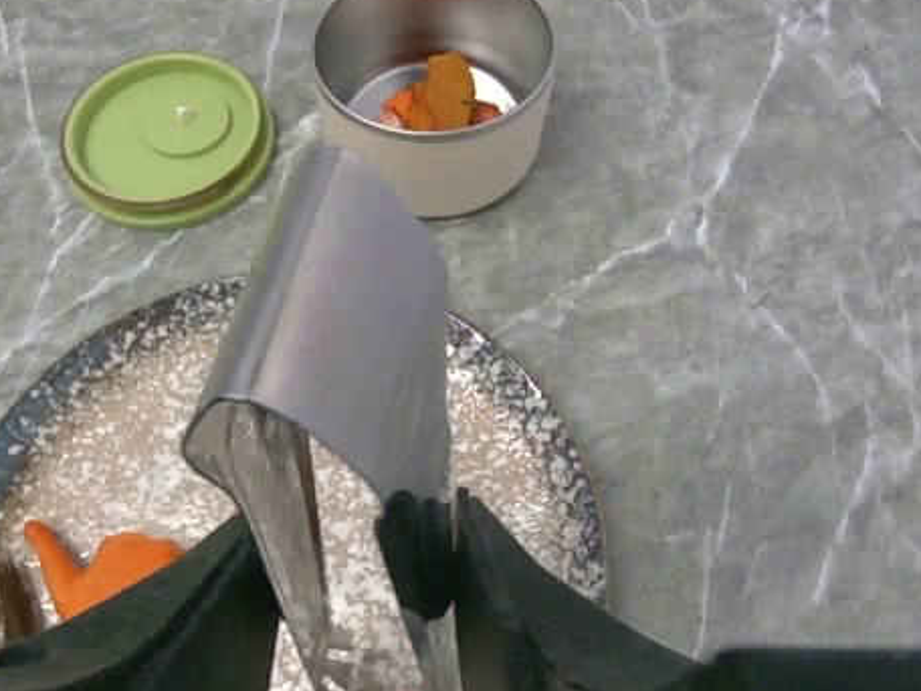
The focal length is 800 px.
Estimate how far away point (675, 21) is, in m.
0.457
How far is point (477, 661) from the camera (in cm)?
10.3
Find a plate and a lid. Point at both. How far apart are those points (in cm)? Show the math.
Plate: at (81, 457), depth ≈ 35.1 cm
Lid: at (170, 138), depth ≈ 42.0 cm
Offset in the image plane ≈ 16.7 cm
Depth offset = 42.0 − 35.1 = 6.9 cm
Distance = √(offset in the image plane² + depth offset²) = √(16.7² + 6.9²) = 18.1 cm
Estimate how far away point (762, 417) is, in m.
0.355
